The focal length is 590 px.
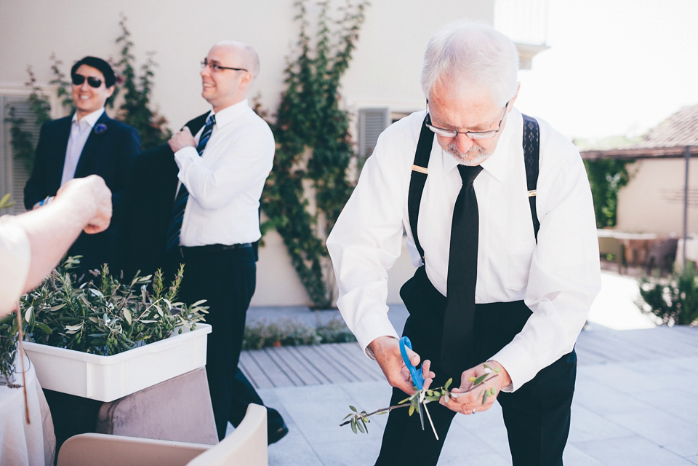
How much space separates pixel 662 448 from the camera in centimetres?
315

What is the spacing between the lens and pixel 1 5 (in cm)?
569

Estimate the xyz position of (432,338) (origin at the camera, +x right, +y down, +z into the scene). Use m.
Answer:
(0.26, 0.33, 1.83)

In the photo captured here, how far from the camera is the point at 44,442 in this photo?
1.44m

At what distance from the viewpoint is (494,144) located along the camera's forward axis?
1615 millimetres

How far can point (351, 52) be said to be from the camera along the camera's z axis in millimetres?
6918

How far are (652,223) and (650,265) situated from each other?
10.7 ft

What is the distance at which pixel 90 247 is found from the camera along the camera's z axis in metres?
3.52

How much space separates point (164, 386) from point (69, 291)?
40 centimetres

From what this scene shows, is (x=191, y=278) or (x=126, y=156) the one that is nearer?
(x=191, y=278)

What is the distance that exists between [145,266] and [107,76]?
5.66ft

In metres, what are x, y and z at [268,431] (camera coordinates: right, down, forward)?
(-0.40, 0.98, 2.90)

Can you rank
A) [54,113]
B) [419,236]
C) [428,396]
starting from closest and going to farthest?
[428,396] → [419,236] → [54,113]

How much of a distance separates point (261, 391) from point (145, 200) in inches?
64.3

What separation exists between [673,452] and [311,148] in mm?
4797

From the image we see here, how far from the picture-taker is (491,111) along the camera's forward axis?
1516 millimetres

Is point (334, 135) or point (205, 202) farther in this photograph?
point (334, 135)

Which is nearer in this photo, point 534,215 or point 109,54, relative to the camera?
point 534,215

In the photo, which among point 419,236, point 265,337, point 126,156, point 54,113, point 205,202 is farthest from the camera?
point 54,113

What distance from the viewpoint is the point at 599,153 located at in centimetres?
1605

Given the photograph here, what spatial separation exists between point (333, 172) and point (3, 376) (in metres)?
5.60

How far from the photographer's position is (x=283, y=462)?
287 cm

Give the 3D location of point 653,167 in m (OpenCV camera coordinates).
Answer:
(8.45, -1.81, 16.34)
